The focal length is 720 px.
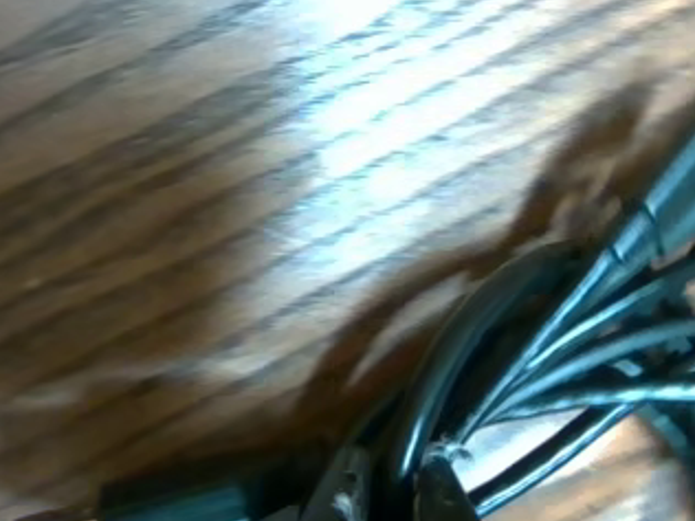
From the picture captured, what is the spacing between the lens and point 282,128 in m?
0.112

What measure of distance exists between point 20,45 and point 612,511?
0.133 meters

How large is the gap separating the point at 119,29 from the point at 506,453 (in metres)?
0.095

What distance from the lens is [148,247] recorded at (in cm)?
11.2

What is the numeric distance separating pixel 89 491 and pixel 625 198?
103 millimetres

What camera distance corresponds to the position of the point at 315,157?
11.4 cm

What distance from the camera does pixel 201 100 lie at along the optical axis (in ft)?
0.357

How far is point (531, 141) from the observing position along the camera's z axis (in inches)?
4.74

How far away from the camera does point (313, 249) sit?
0.117m

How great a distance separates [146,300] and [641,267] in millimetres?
79

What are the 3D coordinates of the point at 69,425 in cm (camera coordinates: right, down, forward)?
(-4.3, 2.5, 11.5)

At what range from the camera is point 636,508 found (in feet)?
0.463

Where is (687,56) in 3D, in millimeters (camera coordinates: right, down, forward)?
(61, -37, 123)

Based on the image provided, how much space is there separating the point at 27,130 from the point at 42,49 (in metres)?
0.012

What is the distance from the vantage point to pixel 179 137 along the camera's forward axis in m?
0.109

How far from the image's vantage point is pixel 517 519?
13.6 centimetres

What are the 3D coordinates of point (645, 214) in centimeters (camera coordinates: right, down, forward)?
(4.9, -0.8, 11.3)
